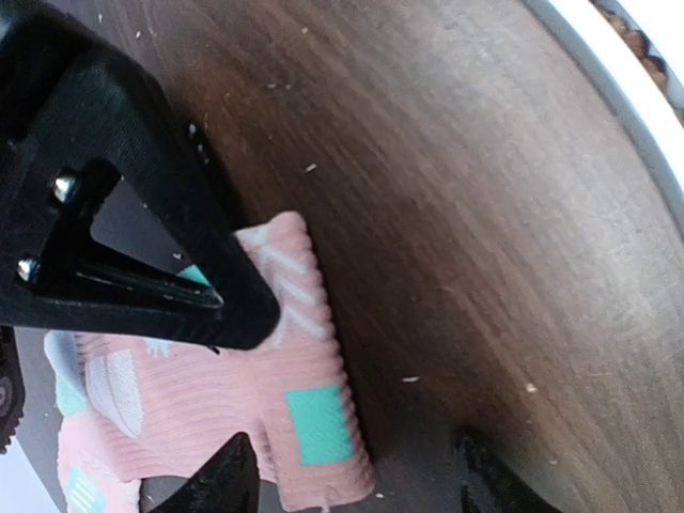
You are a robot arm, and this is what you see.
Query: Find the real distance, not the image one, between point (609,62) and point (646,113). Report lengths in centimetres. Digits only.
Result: 1.6
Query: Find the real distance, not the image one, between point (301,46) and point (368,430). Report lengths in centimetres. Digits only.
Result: 11.8
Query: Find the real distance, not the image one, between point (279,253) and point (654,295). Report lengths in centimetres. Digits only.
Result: 9.9
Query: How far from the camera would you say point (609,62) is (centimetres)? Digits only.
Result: 6.4
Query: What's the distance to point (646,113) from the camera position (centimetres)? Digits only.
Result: 6.3
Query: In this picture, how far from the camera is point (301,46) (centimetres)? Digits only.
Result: 9.1
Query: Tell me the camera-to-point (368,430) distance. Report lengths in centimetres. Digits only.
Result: 10.5
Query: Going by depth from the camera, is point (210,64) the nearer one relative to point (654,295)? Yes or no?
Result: no
